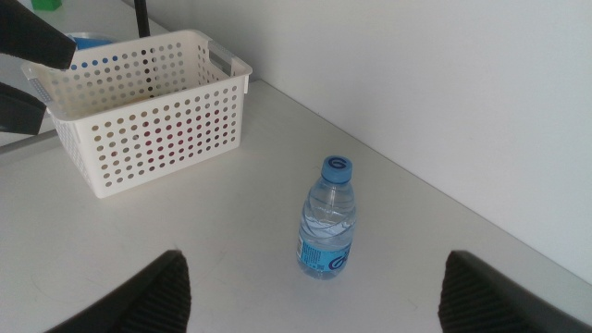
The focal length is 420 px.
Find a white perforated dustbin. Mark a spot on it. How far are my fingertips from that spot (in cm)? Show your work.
Where the fingertips would meet: pixel (315, 281), depth ≈ 11.9 cm
White perforated dustbin: pixel (148, 117), depth ≈ 54.5 cm
Ahead = object depth - fingertip depth = 54.5 - 11.9 = 42.6 cm
Right of the fingertips ≈ -19.1 cm
Down from the fingertips ≈ -10.0 cm
Distance = sqrt(ahead^2 + right^2 + down^2) = sqrt(42.6^2 + (-19.1)^2 + (-10.0)^2) = 47.7 cm
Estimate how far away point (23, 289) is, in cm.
46.8
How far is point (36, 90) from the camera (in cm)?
52.4
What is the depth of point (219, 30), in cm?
93.1
